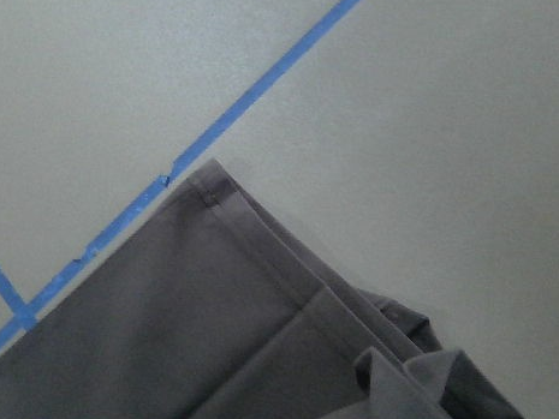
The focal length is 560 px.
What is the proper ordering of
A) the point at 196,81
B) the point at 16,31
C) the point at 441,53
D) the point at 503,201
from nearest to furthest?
the point at 503,201, the point at 441,53, the point at 196,81, the point at 16,31

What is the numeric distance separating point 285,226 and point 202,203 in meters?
0.056

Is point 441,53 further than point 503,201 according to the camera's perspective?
Yes

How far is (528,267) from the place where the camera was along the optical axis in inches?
11.81

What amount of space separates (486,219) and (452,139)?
51mm

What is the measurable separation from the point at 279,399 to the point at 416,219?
12.6cm

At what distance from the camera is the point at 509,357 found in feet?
0.941

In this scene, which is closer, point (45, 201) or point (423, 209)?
point (423, 209)

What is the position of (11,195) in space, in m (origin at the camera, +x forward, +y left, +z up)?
(0.377, 0.186, 0.010)

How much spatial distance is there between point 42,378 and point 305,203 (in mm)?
192

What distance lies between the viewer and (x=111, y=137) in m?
0.376

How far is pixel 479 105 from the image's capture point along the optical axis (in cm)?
33.4

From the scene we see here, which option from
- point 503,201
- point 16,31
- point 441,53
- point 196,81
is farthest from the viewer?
point 16,31

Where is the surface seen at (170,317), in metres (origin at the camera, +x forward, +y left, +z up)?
(0.326, 0.065, -0.064)

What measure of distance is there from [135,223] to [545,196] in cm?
24.0

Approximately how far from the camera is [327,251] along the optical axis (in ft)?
1.056

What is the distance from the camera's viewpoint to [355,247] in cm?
32.0

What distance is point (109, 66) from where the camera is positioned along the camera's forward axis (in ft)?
1.301

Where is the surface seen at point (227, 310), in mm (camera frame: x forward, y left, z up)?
(321, 30, -59)

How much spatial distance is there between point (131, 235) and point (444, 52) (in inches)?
8.87

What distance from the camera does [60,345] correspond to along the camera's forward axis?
1.092 feet

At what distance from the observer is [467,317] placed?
0.973ft
